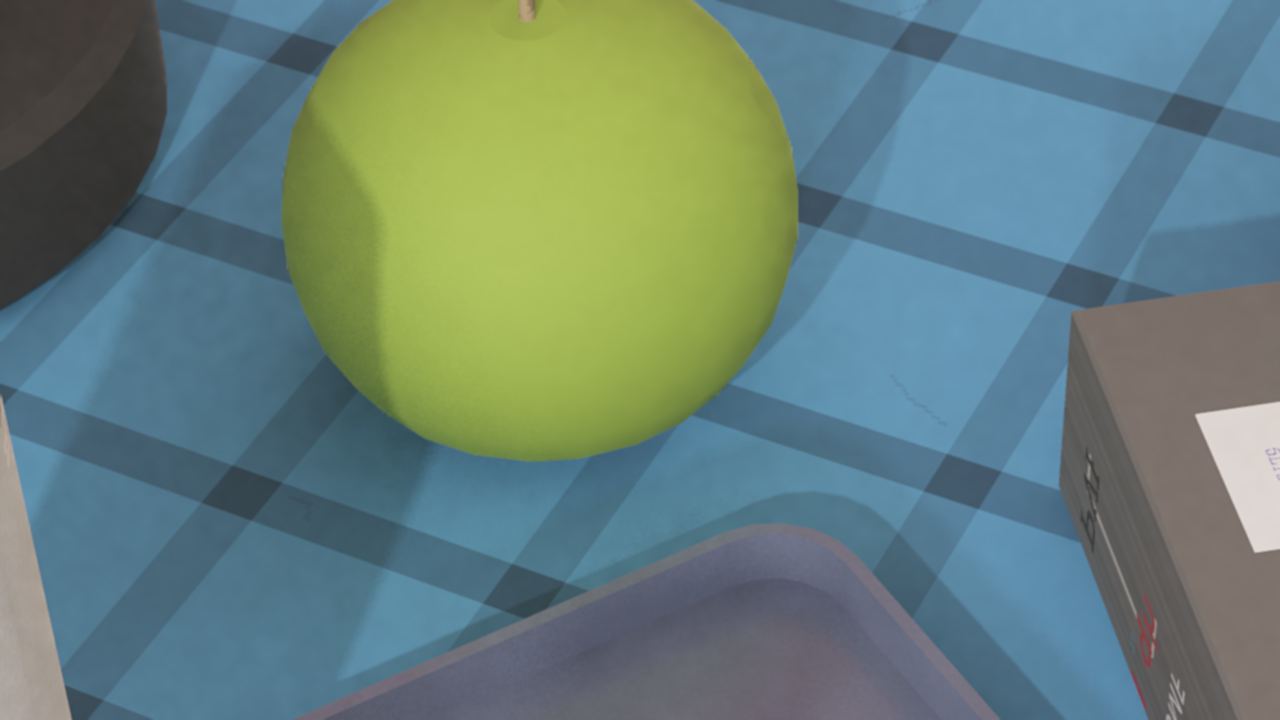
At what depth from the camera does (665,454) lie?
55.1 cm

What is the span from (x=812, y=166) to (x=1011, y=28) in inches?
2.16

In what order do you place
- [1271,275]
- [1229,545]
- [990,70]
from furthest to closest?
[990,70] > [1271,275] > [1229,545]

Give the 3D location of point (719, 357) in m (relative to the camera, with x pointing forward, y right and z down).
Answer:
(0.521, 0.012, 0.000)

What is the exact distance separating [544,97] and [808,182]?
0.353 ft

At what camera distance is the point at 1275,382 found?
0.502 meters

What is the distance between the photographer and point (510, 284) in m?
0.500

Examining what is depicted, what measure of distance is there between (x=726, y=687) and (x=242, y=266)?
13.1 cm

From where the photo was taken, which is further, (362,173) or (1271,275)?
(1271,275)

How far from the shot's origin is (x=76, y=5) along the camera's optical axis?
587 millimetres

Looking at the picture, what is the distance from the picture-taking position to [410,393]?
0.518m

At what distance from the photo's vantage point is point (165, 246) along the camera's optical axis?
0.593 meters

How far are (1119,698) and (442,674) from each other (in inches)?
3.99

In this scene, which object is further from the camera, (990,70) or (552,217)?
(990,70)

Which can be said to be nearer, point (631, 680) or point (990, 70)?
point (631, 680)

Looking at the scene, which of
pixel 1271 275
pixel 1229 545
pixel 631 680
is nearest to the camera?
pixel 1229 545

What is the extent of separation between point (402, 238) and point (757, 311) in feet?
0.189

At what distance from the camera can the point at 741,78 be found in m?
0.522

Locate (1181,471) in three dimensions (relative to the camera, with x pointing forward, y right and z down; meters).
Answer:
(0.489, 0.078, 0.016)

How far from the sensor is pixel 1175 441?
49.4cm

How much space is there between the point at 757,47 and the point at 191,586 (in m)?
0.163

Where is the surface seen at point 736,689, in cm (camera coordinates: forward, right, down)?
(50.9, 1.4, 4.9)

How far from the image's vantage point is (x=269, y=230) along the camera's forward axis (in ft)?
1.954
